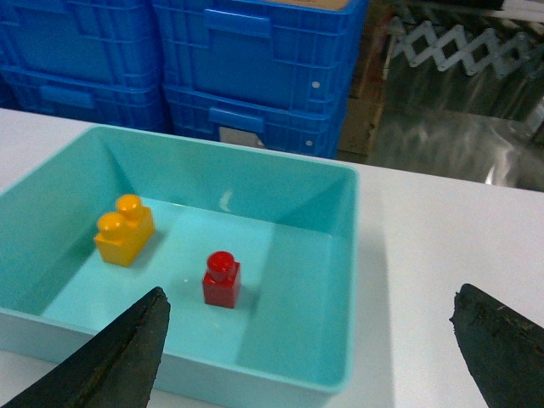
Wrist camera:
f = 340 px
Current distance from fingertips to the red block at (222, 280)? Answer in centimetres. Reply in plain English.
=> From the fingertips, the distance to the red block at (222, 280) comes to 23.6 centimetres.
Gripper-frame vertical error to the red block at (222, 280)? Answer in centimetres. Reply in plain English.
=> The TCP, moving up or down in the gripper frame to center on the red block at (222, 280), needs to go 15.0 centimetres down.
